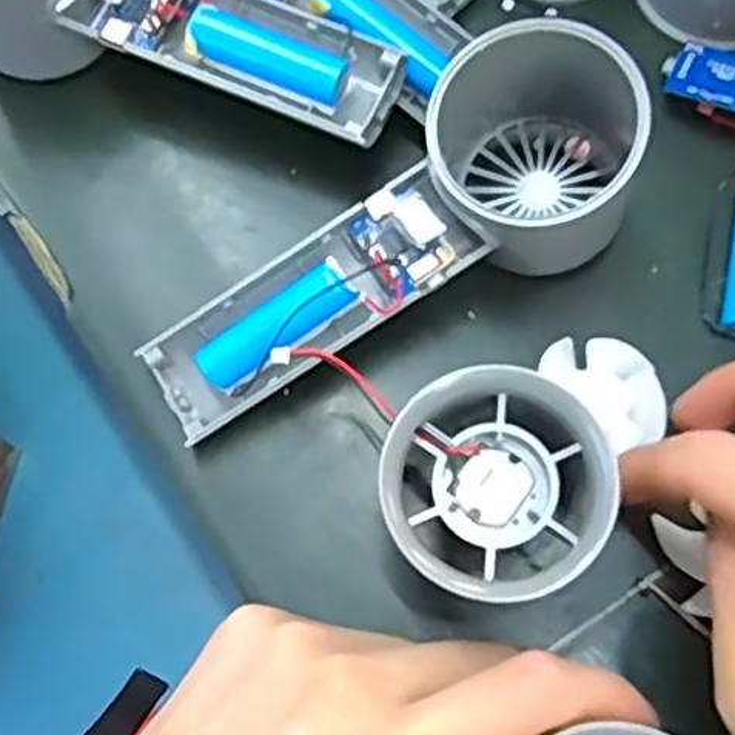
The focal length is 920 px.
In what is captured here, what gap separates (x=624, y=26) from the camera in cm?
31.9

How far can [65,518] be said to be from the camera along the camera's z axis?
103.6 centimetres

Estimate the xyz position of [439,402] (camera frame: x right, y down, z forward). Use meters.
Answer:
(0.018, 0.009, 0.232)

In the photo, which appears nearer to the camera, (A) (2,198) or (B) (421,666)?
(B) (421,666)

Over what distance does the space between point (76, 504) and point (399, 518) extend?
88.7 cm

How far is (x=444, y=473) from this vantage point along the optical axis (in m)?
0.232

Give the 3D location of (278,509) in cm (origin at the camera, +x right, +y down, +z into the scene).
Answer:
(-2.8, 4.4, 28.6)

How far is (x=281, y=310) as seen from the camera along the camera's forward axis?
0.271 m

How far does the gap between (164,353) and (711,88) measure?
19.0 cm

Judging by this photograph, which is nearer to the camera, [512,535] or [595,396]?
[512,535]

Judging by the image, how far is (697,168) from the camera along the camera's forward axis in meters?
0.301

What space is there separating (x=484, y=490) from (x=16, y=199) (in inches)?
7.35

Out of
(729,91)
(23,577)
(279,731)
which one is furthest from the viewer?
(23,577)

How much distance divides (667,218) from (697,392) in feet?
0.257

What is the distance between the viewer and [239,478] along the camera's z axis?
0.285 metres

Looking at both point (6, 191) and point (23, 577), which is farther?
point (23, 577)

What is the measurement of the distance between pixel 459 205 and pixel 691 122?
10.3 centimetres

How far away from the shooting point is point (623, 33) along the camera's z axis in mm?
319

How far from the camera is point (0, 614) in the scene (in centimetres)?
100.7

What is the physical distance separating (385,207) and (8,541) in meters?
0.892

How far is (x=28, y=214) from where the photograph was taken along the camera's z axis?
309mm

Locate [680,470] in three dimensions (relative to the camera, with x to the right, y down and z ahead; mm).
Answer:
(75, 25, 220)

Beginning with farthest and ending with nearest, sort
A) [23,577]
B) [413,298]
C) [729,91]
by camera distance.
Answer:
[23,577], [729,91], [413,298]
